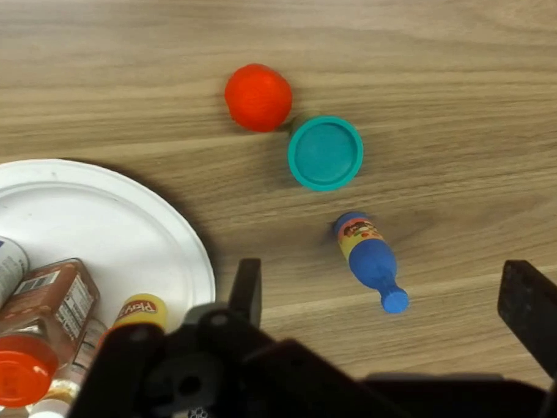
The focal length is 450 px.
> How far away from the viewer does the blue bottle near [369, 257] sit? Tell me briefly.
31.1 centimeters from the camera.
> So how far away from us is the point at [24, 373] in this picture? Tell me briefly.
About 27.1 centimeters.
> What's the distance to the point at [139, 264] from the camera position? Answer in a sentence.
It's about 36.9 centimeters away.
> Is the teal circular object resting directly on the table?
Yes, it is.
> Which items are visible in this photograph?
A plate, several containers, a bowling-pin-shaped object, a round lid, a red-orange ball-like object and a table.
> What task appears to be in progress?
Possibly gathering small items onto a plate.
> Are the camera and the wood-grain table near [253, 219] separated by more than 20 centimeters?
Yes.
